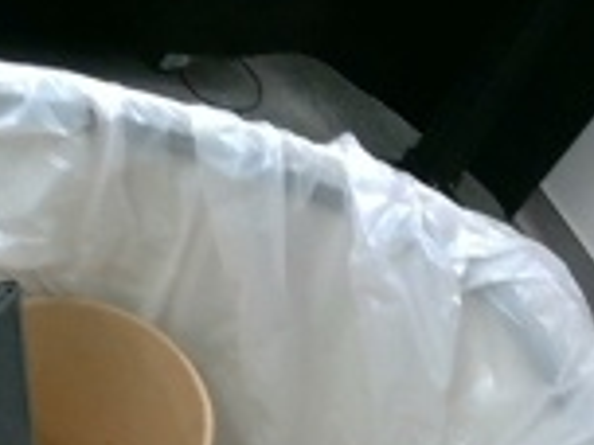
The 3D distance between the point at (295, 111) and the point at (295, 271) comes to 4.8 feet.
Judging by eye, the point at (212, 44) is 5.2 feet from the camera.
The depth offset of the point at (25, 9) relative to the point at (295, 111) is -1.1 feet.
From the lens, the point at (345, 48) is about 5.7 feet away.
